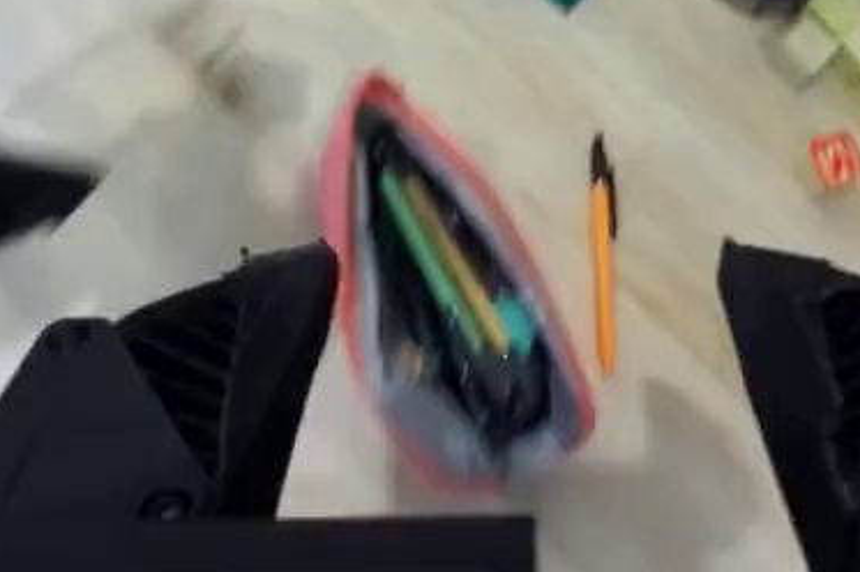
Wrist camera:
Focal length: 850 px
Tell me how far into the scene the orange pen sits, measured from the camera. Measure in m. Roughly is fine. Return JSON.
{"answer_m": 0.52}

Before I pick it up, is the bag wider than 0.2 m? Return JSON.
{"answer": false}

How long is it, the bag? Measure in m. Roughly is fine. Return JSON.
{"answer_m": 0.22}

